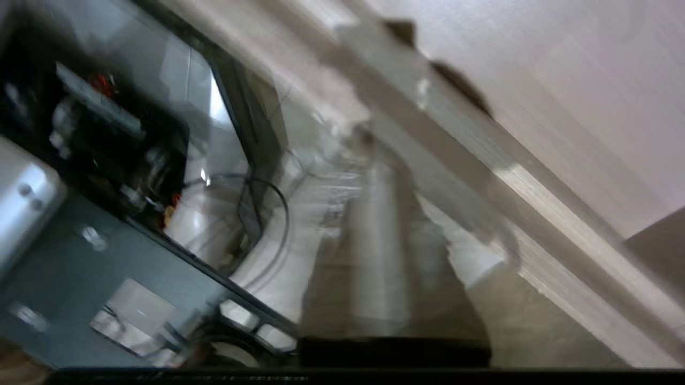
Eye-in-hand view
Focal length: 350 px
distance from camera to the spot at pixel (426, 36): 347mm.
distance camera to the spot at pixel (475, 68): 351mm.
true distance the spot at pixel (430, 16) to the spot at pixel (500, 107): 117mm.
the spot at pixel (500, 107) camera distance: 363mm.
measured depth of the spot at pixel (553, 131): 364mm.
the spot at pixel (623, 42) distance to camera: 317mm.
